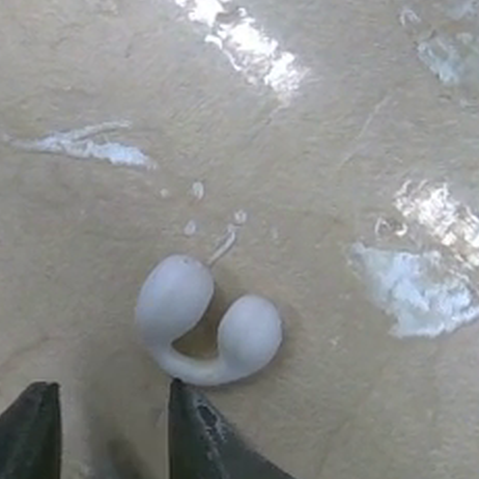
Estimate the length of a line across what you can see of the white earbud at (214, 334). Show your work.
Real span ~ 2.8 cm
Edge pixels: (141, 292), (267, 365)
Span in pixels = sqrt((267 - 141)**2 + (365 - 292)**2) = 146 px
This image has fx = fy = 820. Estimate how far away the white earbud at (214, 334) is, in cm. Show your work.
Distance from the camera = focal length * real span / span in pixels = 820 * 2.8 / 146 = 15.7 cm
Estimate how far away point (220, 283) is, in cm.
16.2
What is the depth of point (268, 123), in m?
0.16
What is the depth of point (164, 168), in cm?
16.5
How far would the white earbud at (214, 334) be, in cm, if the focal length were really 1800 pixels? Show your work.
Distance from the camera = focal length * real span / span in pixels = 1800 * 2.8 / 146 = 34.5 cm
